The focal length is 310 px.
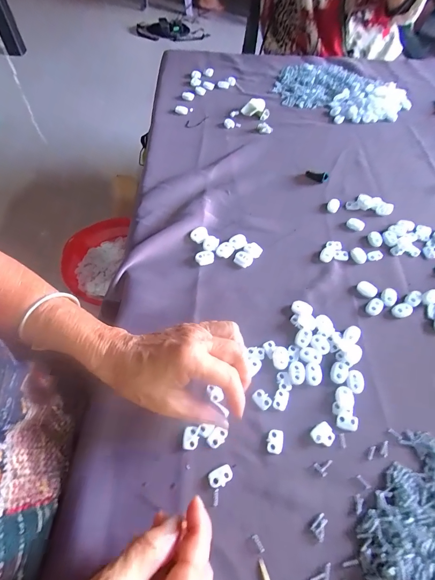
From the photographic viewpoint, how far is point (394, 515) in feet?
0.804

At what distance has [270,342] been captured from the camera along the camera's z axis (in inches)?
12.90

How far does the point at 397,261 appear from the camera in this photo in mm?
391

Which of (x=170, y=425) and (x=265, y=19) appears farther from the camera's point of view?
(x=265, y=19)

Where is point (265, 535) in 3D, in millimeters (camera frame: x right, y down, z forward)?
(38, 194, 241)

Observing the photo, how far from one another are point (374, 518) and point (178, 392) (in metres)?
0.188

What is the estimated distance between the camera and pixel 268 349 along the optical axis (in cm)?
32.4

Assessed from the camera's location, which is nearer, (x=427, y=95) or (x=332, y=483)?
(x=332, y=483)

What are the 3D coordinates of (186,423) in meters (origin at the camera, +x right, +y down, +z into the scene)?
(-0.028, 0.123, 0.282)

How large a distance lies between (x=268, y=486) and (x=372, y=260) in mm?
288

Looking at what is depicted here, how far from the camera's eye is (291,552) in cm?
23.6

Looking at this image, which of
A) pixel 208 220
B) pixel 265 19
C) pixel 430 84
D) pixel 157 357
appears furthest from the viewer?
pixel 265 19

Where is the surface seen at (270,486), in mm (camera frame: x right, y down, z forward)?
(45, 167, 259)

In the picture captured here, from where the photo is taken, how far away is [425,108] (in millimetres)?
579

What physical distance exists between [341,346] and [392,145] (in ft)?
1.339

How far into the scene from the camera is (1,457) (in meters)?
0.224

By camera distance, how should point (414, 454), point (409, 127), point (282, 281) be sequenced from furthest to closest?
1. point (409, 127)
2. point (282, 281)
3. point (414, 454)

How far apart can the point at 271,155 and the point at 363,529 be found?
0.489 meters

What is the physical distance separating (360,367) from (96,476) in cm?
26.6

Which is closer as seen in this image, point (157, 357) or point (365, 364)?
point (157, 357)

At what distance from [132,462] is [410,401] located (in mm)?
267

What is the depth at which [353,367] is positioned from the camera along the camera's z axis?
0.312 meters

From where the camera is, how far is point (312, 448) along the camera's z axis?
0.275 meters
